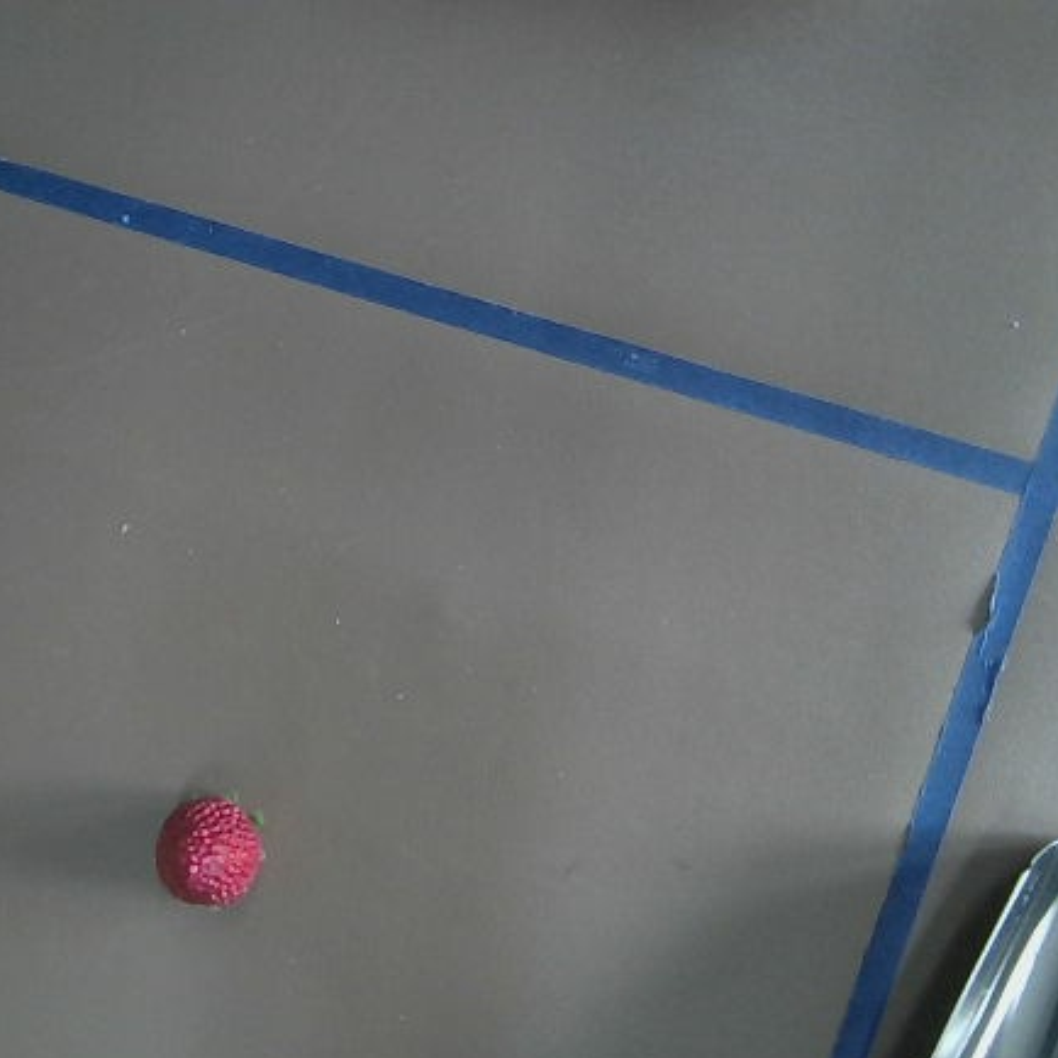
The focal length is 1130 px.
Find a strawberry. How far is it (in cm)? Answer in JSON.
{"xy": [210, 842], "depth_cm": 32.2}
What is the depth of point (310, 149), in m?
0.345
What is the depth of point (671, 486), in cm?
33.3
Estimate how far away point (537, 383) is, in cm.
33.7
